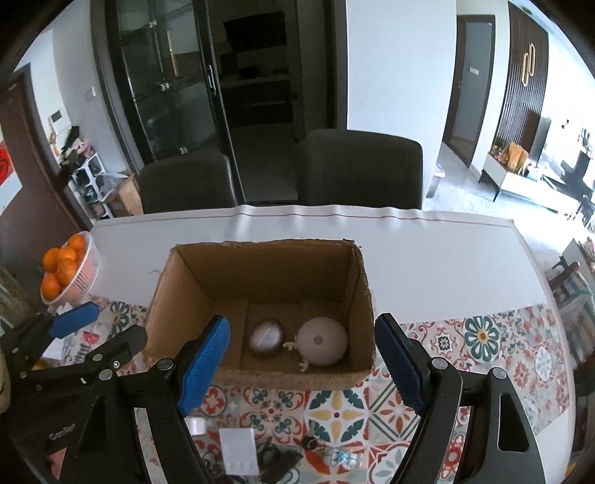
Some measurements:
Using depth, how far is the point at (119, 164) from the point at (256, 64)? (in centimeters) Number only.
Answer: 224.6
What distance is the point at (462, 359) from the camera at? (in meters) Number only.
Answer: 0.285
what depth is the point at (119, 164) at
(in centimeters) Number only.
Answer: 127.0
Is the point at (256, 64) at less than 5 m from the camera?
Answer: yep
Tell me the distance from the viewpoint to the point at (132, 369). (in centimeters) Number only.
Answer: 30.2
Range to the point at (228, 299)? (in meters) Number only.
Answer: 0.372
